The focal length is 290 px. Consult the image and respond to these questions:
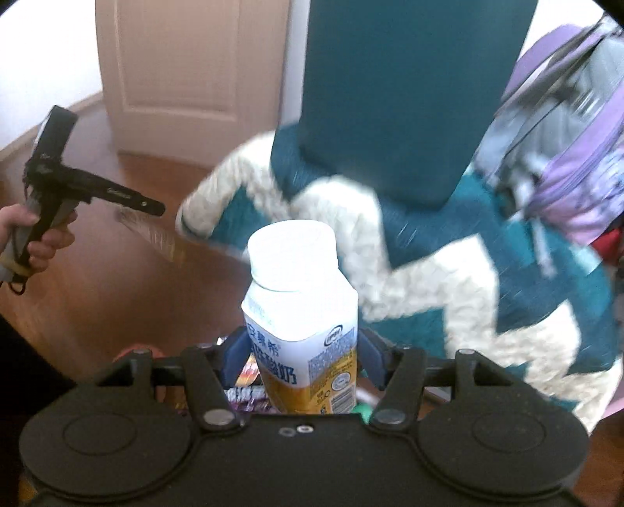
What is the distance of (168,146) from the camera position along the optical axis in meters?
0.933

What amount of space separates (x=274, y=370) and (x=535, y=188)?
392 millimetres

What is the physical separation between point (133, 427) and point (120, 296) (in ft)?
2.353

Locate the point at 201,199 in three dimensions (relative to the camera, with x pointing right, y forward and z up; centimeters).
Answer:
(-14.9, 38.5, 9.0)

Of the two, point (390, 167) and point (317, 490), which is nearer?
point (317, 490)

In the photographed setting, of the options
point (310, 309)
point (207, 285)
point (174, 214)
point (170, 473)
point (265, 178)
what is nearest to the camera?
point (170, 473)

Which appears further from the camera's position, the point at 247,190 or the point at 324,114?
the point at 247,190

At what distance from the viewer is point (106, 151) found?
3.345ft

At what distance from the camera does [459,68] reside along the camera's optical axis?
0.548 feet

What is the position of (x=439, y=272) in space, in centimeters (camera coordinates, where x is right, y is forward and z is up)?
(13.3, 27.1, -0.9)

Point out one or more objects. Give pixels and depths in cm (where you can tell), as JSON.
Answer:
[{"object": "white yogurt-drink bottle", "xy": [300, 312], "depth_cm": 10.3}, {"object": "purple backpack", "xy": [566, 156]}, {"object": "dark teal headboard", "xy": [410, 98], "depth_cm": 20.8}, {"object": "blurred long sachet", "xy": [152, 234]}]

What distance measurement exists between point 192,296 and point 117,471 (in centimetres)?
65.9

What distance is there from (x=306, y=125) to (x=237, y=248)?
0.220 meters

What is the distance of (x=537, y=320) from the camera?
23.1cm

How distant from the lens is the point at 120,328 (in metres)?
0.566

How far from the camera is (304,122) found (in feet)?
0.965

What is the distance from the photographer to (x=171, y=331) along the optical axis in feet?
1.922

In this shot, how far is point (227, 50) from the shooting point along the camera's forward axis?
24.34 inches
